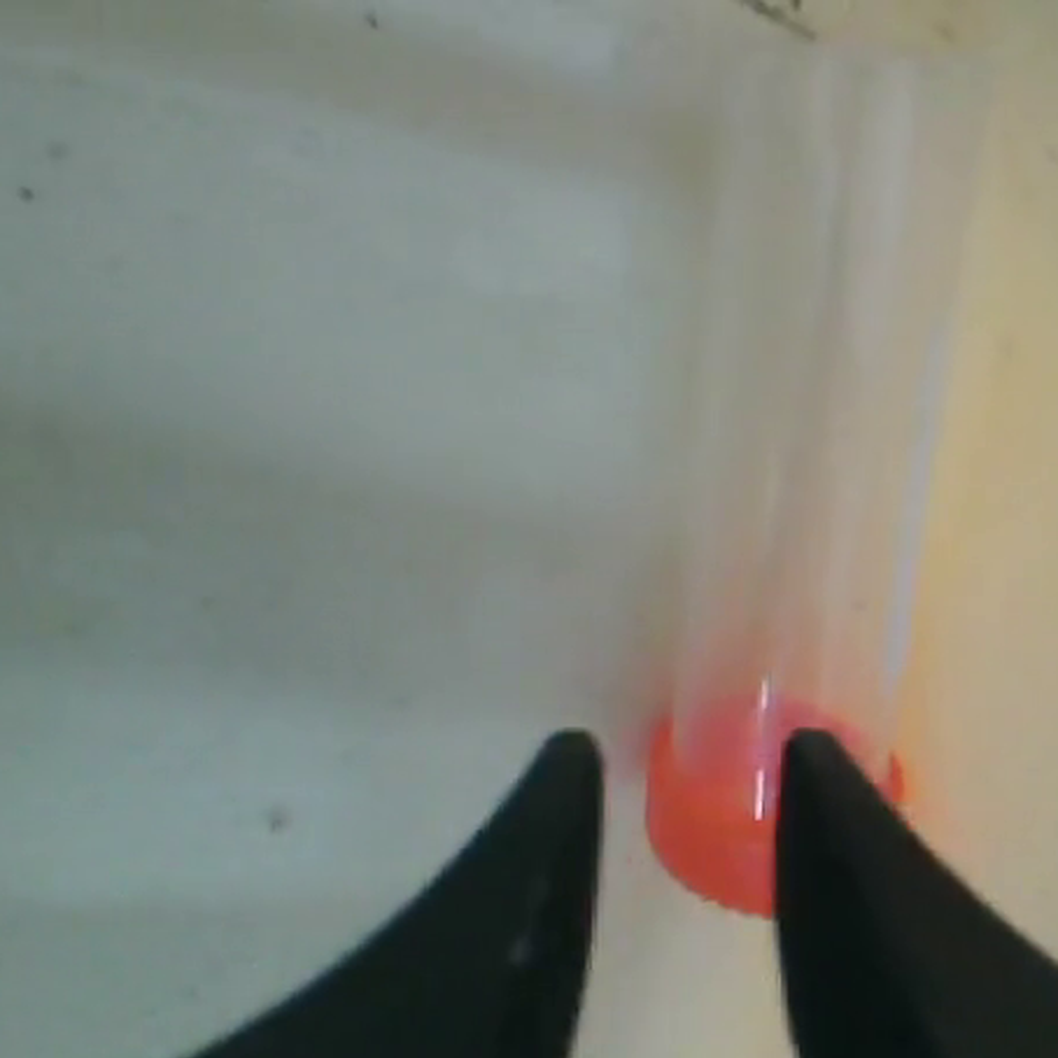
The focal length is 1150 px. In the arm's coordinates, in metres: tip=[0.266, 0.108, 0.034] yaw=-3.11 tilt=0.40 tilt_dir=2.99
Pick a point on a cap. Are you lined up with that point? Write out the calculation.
Cap: pixel (711, 835)
Spot straight below the gripper: (588, 644)
Gap right in the image ≈ 0.010 m
Gap up in the image ≈ -0.021 m
Image right, in the arm's axes = (cos(yaw), sin(yaw)) = (cos(-3.11), sin(-3.11)) = (-1.000, -0.032)
Image up, in the arm's axes = (-sin(yaw), cos(yaw)) = (0.032, -1.000)
Move = gap right × image right + gap up × image up = 0.010 × (-1.000, -0.032) + (-0.021) × (0.032, -1.000) = (-0.011, 0.021) m
New position = tip + move = (0.266, 0.108) + (-0.011, 0.021) = (0.255, 0.129) m
Distance to move = √((-0.011)² + 0.021²) = 0.024 m
Lined up (within 0.02 m)? 0.024 ≥ 0.02, so no
